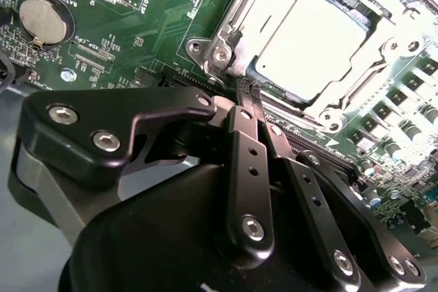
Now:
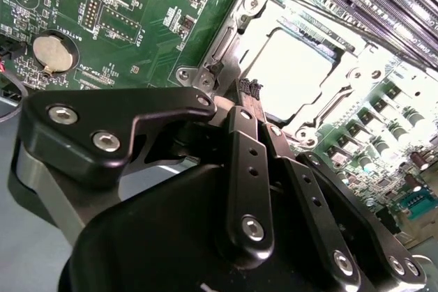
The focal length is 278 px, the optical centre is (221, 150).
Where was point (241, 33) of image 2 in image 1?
out of view
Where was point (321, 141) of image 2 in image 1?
[346, 125]
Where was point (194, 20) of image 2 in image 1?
out of view
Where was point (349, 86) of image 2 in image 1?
[383, 59]
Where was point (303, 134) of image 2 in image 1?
[327, 117]
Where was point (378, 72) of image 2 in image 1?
[415, 44]
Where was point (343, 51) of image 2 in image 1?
[379, 17]
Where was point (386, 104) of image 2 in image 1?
[423, 81]
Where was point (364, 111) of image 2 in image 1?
[395, 90]
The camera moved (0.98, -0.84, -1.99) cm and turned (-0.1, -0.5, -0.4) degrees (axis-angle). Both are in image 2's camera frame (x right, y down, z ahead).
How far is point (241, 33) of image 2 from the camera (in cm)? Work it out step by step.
Same point in image 1: out of view, so can't triangulate
Depth ≈ 13.9 cm
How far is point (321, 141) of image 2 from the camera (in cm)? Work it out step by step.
Same point in image 1: (346, 125)
Lens distortion: small
With the camera's turn undone = (346, 125) rotated by (0.1, 0.5, 0.4) degrees = (349, 125)
Disparity in x = 349 − 321 = 28 px
Pixels from centre = 349 − 221 = 128 px
Depth = (focal length × move right − pixels from centre × move ahead) ÷ disparity = (278 × 0.98 − 128 × (-1.99)) ÷ 28 = (272.44 − (-254.72)) ÷ 28 = 527.16 ÷ 28 = 18.8 cm
